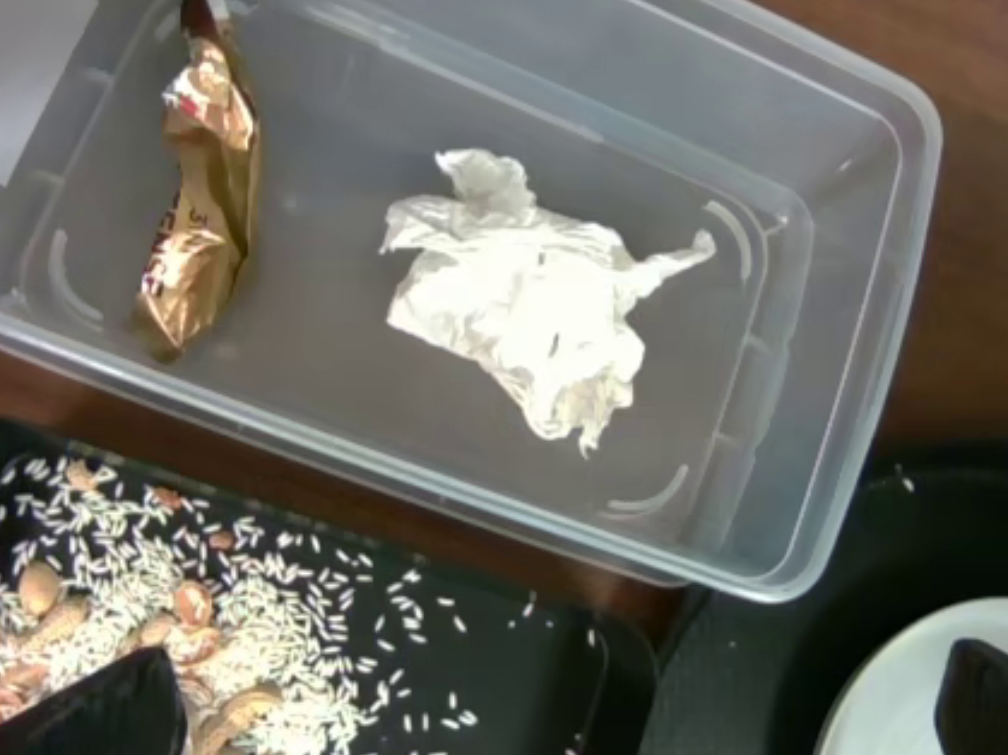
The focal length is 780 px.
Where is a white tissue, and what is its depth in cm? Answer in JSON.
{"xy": [525, 284], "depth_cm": 29.6}
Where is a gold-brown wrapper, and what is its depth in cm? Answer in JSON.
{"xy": [205, 244], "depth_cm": 28.9}
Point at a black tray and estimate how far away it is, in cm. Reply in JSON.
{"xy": [552, 672], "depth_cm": 32.7}
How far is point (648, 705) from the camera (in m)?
0.317
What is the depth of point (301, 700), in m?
0.307
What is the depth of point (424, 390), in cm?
32.9
